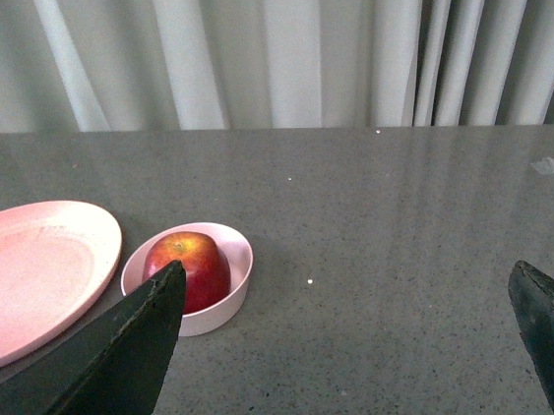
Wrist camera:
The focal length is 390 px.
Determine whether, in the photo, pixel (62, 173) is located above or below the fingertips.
above
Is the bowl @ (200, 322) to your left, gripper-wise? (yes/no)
yes
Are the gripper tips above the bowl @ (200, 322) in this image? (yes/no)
yes
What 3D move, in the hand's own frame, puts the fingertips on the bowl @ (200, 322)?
left 10.7 centimetres, down 20.2 centimetres and forward 15.5 centimetres
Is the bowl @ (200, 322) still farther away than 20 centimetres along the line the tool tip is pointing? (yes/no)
no
